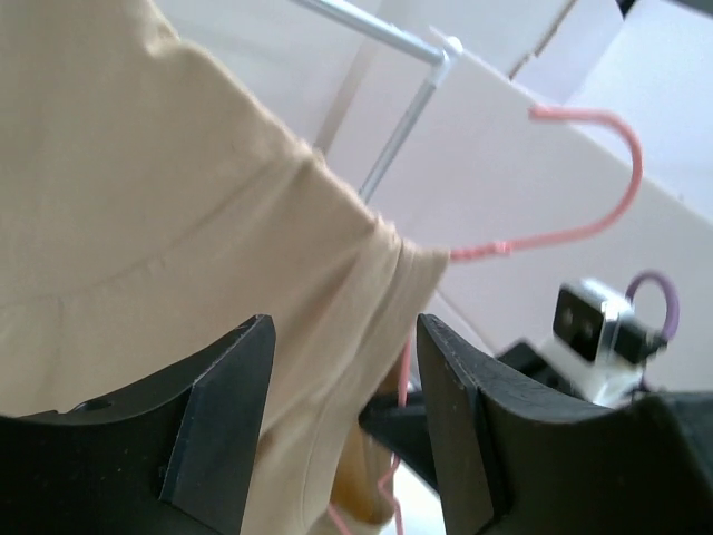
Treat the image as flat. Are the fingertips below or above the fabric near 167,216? below
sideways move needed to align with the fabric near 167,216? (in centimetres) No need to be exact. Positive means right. -8
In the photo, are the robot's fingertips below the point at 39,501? no
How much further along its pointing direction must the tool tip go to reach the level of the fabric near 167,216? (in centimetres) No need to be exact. 6
